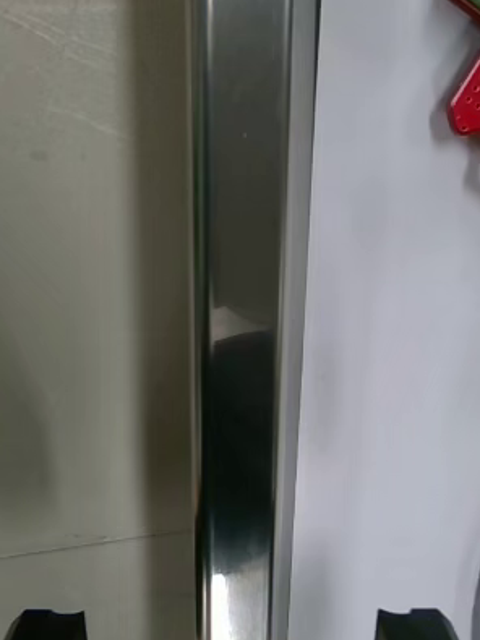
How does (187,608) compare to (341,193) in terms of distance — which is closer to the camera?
(341,193)

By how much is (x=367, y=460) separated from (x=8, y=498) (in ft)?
0.23

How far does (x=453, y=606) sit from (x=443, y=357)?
66 millimetres

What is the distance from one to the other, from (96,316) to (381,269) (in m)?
0.05

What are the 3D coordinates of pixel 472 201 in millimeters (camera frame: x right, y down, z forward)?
(42, -22, 117)

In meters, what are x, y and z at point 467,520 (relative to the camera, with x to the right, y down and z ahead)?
(0.051, 0.045, 0.143)

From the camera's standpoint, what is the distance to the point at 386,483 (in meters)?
0.13

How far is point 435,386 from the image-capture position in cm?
12.9

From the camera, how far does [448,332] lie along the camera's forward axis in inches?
4.92

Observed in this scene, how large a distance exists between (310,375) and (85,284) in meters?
0.04

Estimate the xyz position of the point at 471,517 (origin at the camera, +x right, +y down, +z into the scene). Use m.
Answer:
(0.051, 0.044, 0.143)

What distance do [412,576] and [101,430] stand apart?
0.08m

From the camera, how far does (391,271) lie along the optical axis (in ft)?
0.39

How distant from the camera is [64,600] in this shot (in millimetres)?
124

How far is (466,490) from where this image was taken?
14.0cm

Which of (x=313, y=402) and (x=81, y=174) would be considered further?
(x=313, y=402)

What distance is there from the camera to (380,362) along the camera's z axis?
0.12m

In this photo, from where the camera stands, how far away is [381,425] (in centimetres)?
12.8

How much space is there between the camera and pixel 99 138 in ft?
0.32

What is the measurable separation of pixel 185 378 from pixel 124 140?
0.04m

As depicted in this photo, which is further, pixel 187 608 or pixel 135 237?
pixel 187 608
